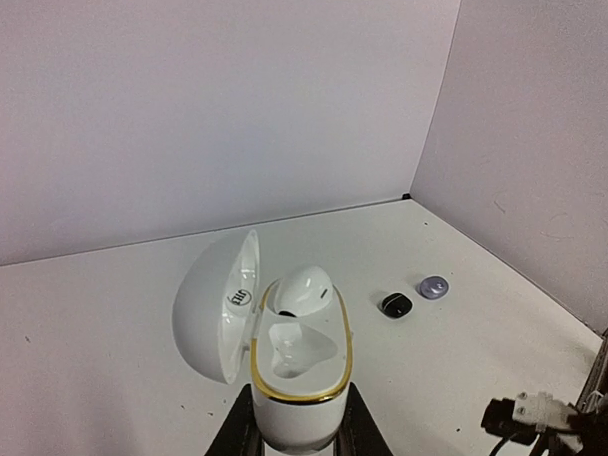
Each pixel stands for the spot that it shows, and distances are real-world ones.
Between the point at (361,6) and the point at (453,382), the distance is 0.737 metres.
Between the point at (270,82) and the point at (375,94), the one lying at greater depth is the point at (375,94).
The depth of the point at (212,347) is 0.071 metres.
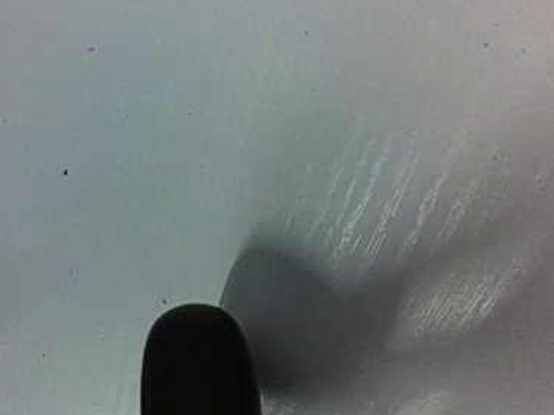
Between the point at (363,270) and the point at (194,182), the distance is 0.049 metres.
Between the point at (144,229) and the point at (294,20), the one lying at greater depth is the point at (144,229).
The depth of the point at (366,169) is 0.093 metres.
